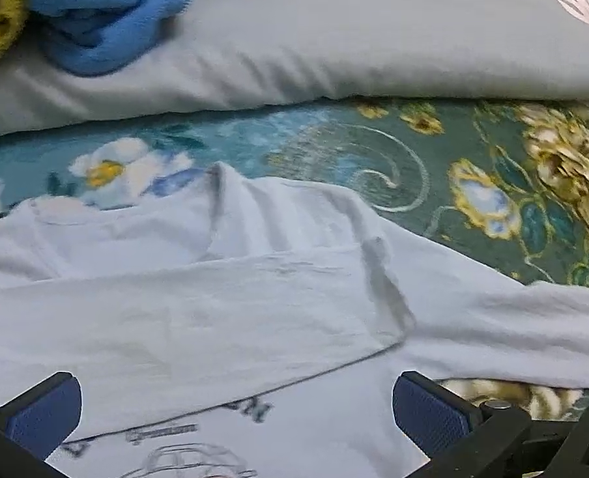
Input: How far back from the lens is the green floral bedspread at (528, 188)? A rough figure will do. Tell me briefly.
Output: About 18 inches from the camera.
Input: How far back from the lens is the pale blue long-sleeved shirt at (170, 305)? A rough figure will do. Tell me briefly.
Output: About 12 inches from the camera.
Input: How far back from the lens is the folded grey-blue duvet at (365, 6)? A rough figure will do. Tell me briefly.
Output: About 18 inches from the camera.
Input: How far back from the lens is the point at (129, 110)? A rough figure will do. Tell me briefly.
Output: About 15 inches from the camera.
